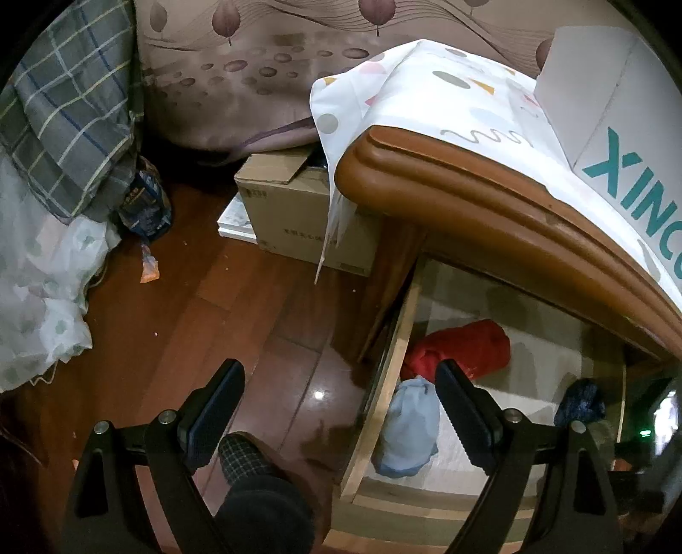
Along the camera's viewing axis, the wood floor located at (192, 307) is 0.57 m out.
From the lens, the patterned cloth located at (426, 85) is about 0.12 m away.
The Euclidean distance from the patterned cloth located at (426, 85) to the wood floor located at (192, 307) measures 0.63 m.
